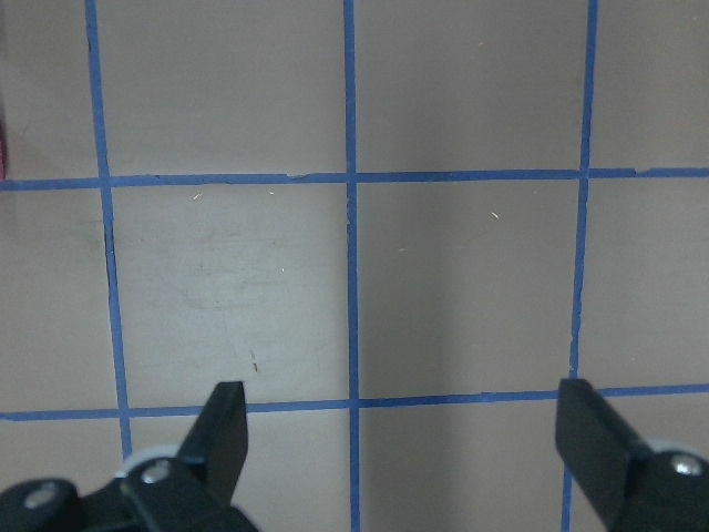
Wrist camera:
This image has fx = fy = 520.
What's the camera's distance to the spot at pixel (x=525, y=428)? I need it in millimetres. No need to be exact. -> Around 570 mm.
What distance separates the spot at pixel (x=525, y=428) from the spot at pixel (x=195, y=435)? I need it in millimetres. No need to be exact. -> Around 524 mm.
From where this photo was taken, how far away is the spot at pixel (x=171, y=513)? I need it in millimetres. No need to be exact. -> Around 86 mm.
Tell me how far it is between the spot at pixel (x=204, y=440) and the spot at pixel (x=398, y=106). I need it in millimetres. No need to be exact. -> Around 447 mm.
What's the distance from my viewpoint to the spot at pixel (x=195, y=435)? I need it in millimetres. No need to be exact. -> Around 114 mm.
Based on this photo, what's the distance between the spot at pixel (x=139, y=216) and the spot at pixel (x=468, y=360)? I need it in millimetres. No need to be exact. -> Around 367 mm.
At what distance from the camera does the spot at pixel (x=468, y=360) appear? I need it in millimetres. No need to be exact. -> Around 553 mm.
